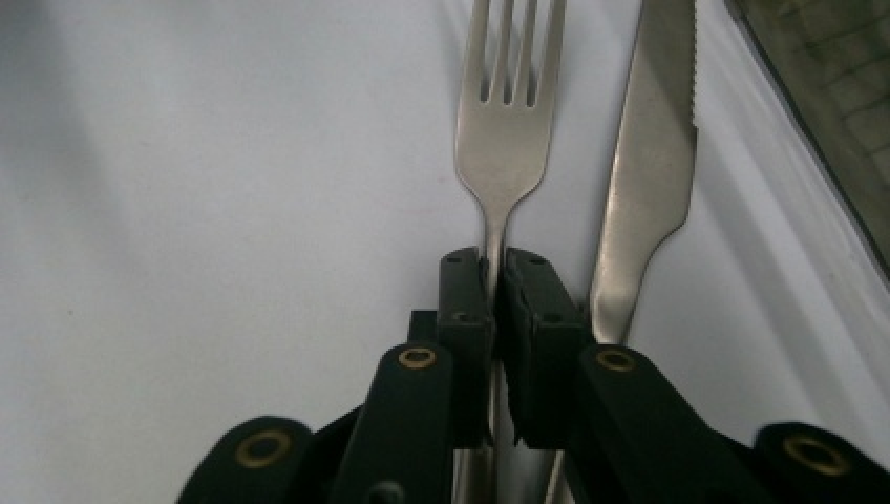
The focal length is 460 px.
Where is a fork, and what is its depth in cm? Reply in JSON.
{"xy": [504, 110], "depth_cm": 11.2}
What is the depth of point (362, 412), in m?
0.056
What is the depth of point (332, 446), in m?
0.060
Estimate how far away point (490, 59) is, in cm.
11.5
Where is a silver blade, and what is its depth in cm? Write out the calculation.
Location: (649, 185)
Edges: (614, 165), (691, 178)
Size in pixels = √((691 - 614)² + (178 - 165)²) = 78 px
True size ≈ 1.9 cm
Depth = focal length × true size / size in pixels = 460 × 1.9 / 78 = 11.2 cm
